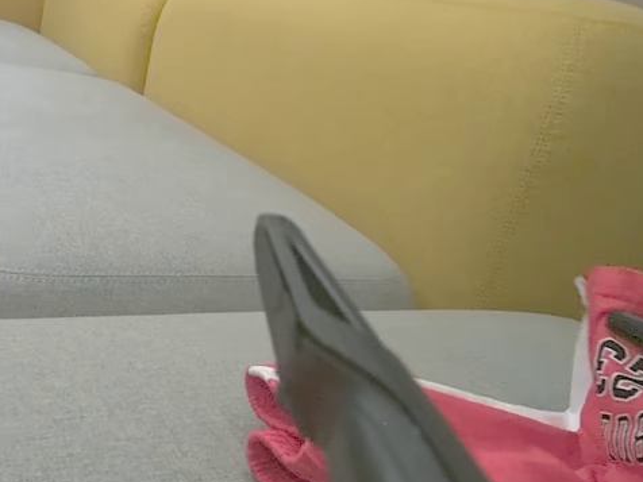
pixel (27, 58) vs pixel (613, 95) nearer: pixel (613, 95)
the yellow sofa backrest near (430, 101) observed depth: 89.5 centimeters
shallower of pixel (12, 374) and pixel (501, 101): pixel (12, 374)
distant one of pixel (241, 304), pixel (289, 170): pixel (289, 170)
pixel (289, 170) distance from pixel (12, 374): 79.2 centimeters
